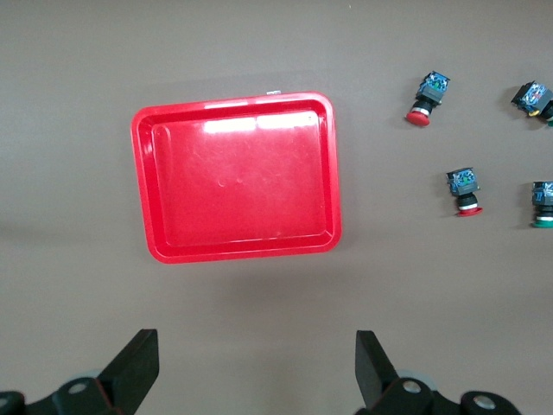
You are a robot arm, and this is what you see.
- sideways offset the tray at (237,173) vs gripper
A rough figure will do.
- left 6 centimetres
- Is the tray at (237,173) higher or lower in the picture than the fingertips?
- higher
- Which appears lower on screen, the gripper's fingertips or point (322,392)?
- point (322,392)
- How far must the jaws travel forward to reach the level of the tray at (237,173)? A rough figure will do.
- 42 centimetres
